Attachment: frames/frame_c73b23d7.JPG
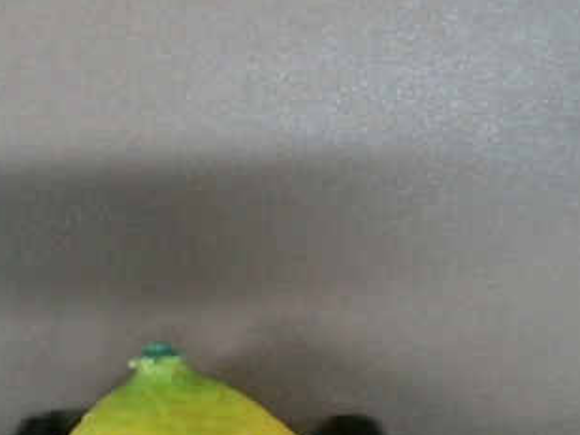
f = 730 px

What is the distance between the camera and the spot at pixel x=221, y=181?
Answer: Close to 14.1 cm.
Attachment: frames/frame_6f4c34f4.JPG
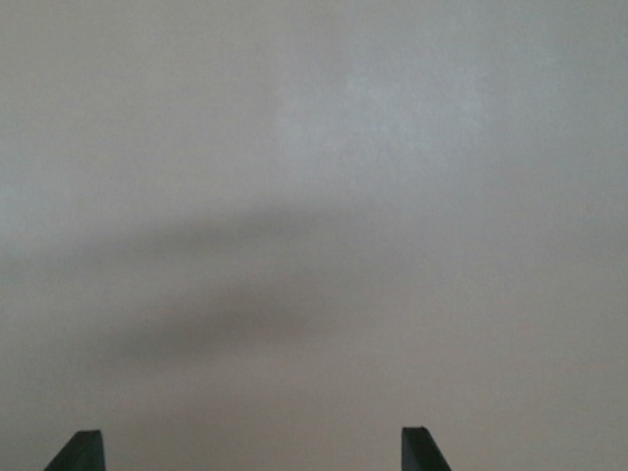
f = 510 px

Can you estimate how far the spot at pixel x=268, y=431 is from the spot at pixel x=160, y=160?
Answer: About 29.8 cm, straight-line.
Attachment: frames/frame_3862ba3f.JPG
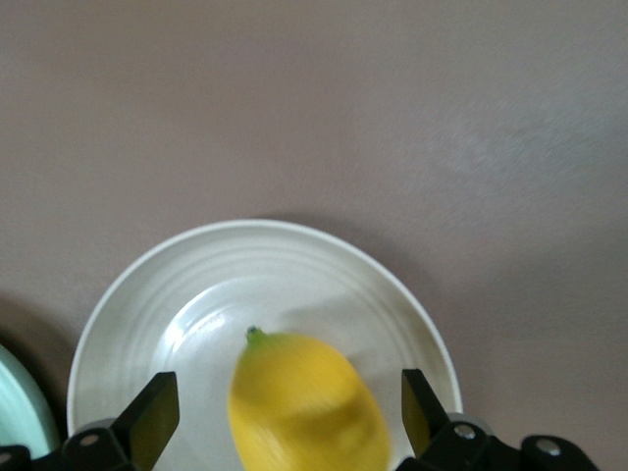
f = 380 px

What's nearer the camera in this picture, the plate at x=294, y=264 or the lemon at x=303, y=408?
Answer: The lemon, I think.
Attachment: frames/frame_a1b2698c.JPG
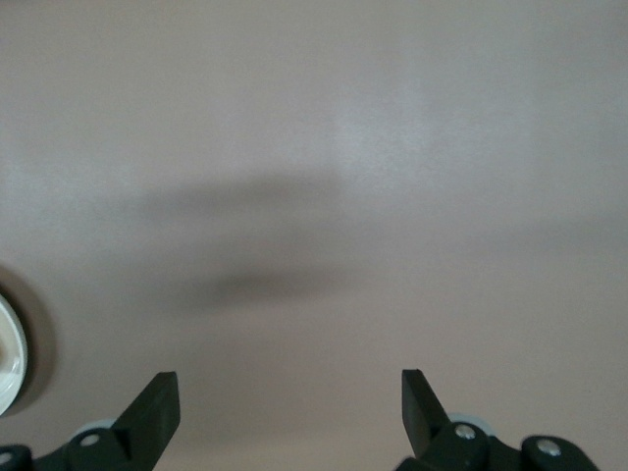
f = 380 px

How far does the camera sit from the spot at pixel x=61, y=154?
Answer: Estimated at 37.7 cm.
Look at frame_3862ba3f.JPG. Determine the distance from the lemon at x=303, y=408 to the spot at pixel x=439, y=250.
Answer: My estimate is 10.1 cm.
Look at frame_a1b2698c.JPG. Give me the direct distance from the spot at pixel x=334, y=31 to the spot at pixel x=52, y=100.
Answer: Looks like 28.1 cm.
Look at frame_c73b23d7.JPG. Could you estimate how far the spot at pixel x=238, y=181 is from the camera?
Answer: 14.1 cm, roughly.
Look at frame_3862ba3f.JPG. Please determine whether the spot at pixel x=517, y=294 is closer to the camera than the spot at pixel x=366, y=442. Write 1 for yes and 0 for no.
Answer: 0
